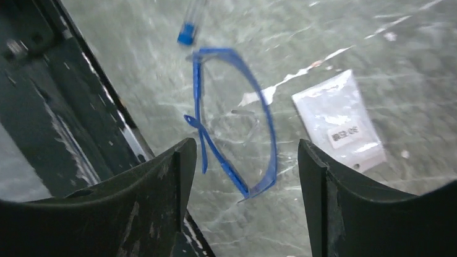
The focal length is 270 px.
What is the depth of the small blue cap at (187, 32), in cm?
25.7
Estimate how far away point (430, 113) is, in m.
0.249
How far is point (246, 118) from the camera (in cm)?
26.2
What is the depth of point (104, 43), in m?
0.259
